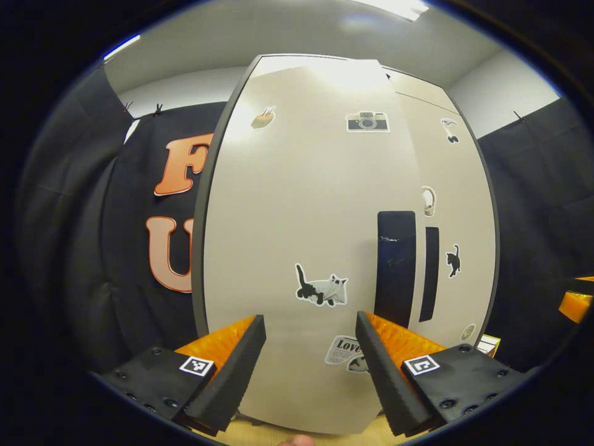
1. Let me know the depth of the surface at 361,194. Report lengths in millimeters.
232 millimeters or so.
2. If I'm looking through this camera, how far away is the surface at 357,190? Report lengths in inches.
That's 9.2 inches.
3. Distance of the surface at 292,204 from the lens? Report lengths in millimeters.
The surface at 292,204 sits about 238 millimeters away.
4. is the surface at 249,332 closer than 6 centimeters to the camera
No.
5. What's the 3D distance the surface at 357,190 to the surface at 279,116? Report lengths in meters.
About 0.180 meters apart.
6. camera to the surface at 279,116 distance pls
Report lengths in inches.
I'd say 10.6 inches.
